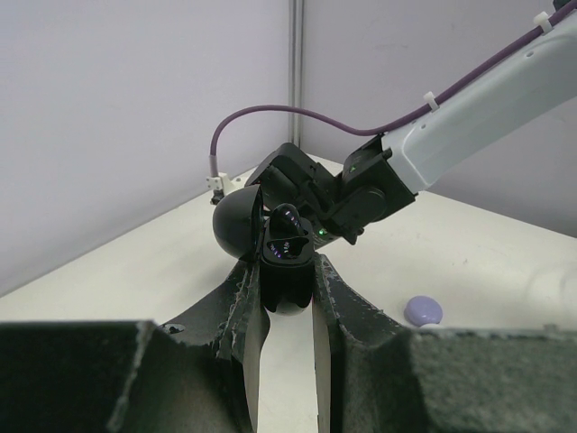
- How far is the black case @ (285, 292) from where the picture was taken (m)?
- Looks like 0.126 m.
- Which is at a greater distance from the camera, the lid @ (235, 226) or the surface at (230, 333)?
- My answer is the lid @ (235, 226).
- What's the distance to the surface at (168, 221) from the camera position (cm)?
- Approximately 69.9 cm.
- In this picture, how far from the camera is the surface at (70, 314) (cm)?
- 50.4 cm, roughly.
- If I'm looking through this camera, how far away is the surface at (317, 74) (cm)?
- The surface at (317, 74) sits about 90.1 cm away.
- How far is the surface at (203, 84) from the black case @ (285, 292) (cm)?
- The distance is about 68.3 cm.
